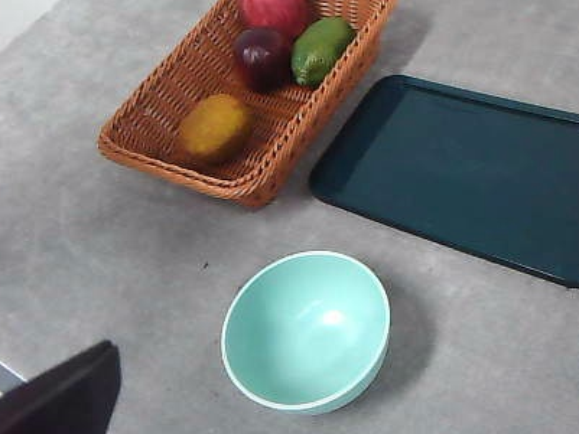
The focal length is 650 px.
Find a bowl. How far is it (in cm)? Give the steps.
Location: (306, 330)
Edges: (223, 321), (387, 341)
Size in the image = sqrt((387 - 223)**2 + (341 - 321)**2) = 165 px
Real size ~ 11.6 cm
Distance from the camera = focal length * real size / size in the image = 650 * 11.6 / 165 = 45.7 cm
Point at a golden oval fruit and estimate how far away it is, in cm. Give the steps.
Location: (212, 127)
Edges: (189, 156), (243, 102)
Size in the image = sqrt((243 - 189)**2 + (156 - 102)**2) = 76 px
Real size ~ 7.0 cm
Distance from the camera = focal length * real size / size in the image = 650 * 7.0 / 76 = 59.9 cm
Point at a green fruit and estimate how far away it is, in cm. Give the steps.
Location: (321, 46)
Edges: (293, 80), (342, 18)
Size in the image = sqrt((342 - 293)**2 + (80 - 18)**2) = 79 px
Real size ~ 7.8 cm
Distance from the camera = focal length * real size / size in the image = 650 * 7.8 / 79 = 64.2 cm
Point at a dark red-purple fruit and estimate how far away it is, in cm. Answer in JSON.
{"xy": [263, 56], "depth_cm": 63.2}
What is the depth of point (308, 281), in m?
0.488
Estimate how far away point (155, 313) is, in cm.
55.0
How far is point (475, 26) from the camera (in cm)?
67.9
